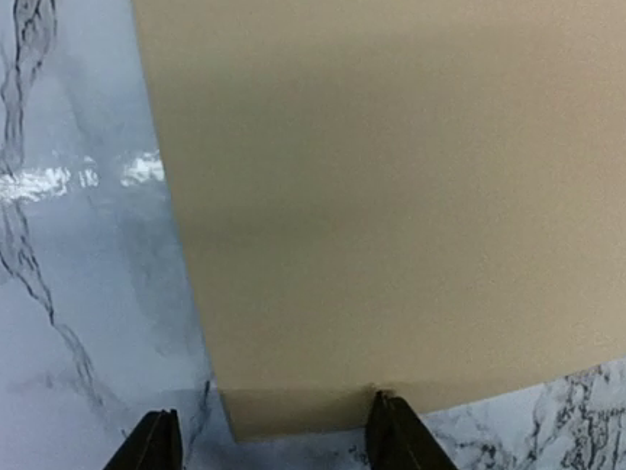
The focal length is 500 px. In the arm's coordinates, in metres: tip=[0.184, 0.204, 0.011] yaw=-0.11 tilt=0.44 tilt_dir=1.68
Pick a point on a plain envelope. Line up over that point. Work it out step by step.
Plain envelope: pixel (454, 183)
Going straight down, the gripper lands at: (270, 425)
Offset right in the picture ≈ 0.037 m
Offset up in the picture ≈ 0.050 m
Picture right, in the arm's axes = (cos(yaw), sin(yaw)) = (cos(-0.11), sin(-0.11)) = (0.994, -0.110)
Picture up, in the arm's axes = (-sin(yaw), cos(yaw)) = (0.110, 0.994)
Move = offset right × picture right + offset up × picture up = 0.037 × (0.994, -0.110) + 0.050 × (0.110, 0.994) = (0.042, 0.046) m
Target = tip + move = (0.184, 0.204) + (0.042, 0.046) = (0.226, 0.250) m
Length of the move = √(0.042² + 0.046²) = 0.062 m
Already lined up (within 0.02 m)? 0.062 ≥ 0.02, so no
